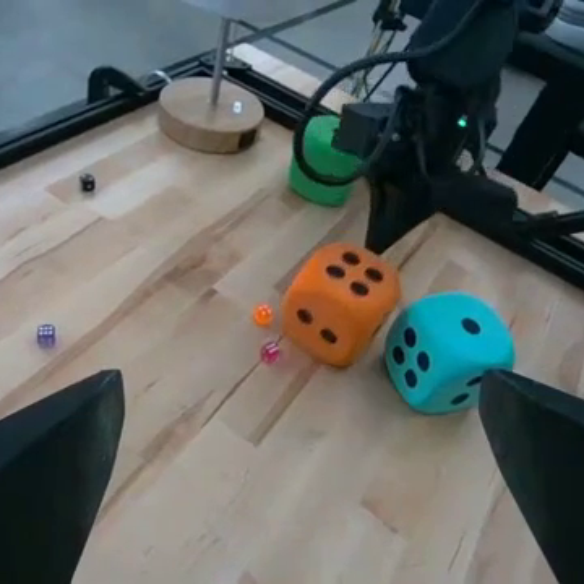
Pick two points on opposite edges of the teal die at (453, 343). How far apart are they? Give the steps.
True span ≈ 11.0 cm
Endpoints: (402, 395), (490, 306)
Span in pixels = √((490 - 402)² + (395 - 306)²) = 125 px
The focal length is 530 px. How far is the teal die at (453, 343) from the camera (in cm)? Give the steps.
Distance = focal length · true span / span in pixels = 530 · 11.0 / 125 = 46.6 cm
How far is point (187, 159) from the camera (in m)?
0.65
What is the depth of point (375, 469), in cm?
42.4
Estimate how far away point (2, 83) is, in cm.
235.1
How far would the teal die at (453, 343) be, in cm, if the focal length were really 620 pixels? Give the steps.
Distance = focal length · true span / span in pixels = 620 · 11.0 / 125 = 54.6 cm
